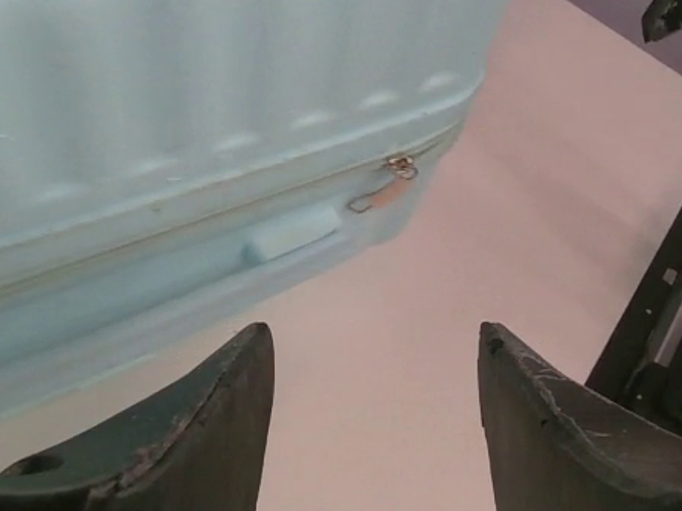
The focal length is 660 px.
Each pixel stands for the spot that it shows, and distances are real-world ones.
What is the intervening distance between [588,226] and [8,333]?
0.379 m

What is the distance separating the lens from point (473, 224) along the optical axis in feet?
1.469

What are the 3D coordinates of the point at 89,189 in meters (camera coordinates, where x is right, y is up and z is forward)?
(-0.083, 0.022, 0.221)

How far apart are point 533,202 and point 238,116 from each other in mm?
298

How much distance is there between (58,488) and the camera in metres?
0.062

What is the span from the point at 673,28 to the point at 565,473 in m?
0.238

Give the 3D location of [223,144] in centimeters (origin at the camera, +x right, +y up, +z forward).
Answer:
(-4.2, 4.0, 23.8)

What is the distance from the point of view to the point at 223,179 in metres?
0.253

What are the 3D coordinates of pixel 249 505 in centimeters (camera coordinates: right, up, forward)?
(-1.7, -4.6, 12.1)

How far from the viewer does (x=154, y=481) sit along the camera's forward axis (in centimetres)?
7.1

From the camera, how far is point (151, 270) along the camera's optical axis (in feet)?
0.898

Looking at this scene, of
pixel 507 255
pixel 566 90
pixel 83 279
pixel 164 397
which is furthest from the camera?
pixel 566 90

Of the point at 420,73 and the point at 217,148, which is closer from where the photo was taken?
the point at 217,148

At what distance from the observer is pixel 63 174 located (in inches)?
8.28

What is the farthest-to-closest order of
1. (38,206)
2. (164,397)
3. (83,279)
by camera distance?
(83,279) > (38,206) > (164,397)

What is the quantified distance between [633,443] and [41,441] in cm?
30.6

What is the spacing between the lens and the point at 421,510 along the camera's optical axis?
337 mm

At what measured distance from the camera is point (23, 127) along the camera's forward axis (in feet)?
0.622

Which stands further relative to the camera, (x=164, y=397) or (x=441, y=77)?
(x=441, y=77)

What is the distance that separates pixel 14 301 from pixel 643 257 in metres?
0.406

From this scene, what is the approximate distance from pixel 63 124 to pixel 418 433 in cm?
24.6

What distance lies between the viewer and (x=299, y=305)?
38.8 cm

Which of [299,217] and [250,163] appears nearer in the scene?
[250,163]
